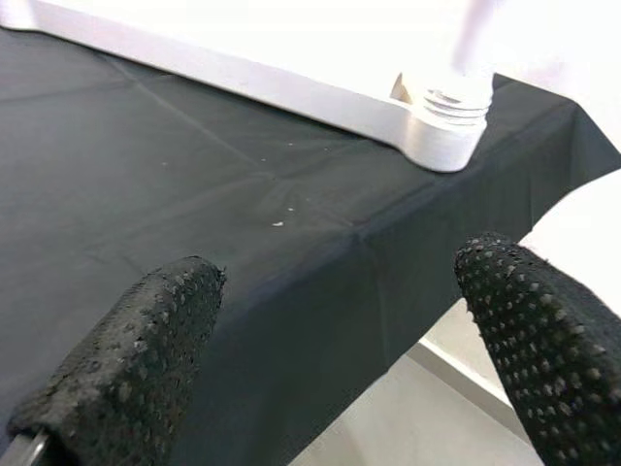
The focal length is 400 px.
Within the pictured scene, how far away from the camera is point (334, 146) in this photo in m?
0.309

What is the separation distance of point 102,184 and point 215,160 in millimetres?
72

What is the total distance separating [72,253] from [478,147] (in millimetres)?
315

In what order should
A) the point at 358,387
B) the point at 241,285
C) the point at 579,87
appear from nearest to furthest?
the point at 241,285 < the point at 358,387 < the point at 579,87

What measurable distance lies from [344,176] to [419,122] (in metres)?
0.075

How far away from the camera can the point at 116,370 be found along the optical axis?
0.184 ft

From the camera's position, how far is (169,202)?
226mm

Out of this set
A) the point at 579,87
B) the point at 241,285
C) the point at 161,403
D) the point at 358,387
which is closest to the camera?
the point at 161,403

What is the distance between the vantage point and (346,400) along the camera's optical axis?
9.67 inches

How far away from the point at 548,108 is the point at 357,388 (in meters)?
0.398

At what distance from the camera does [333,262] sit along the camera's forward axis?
21.7 cm

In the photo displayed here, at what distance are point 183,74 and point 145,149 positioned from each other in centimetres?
11.8

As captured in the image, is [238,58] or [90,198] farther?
[238,58]

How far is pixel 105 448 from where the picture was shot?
54 mm

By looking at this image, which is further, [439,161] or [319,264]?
[439,161]

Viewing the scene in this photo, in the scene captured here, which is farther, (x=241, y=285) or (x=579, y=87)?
(x=579, y=87)

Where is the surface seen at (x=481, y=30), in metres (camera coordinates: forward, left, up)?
(0.262, -0.113, 0.138)

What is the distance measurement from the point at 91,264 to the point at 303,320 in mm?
106

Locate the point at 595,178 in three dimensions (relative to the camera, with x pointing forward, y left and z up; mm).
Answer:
(499, -361, 72)

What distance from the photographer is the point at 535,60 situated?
20.68 inches

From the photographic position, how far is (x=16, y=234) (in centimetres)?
18.8

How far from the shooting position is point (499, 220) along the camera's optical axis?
1.172 feet

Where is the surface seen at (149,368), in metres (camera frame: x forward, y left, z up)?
(0.062, 0.027, -0.022)
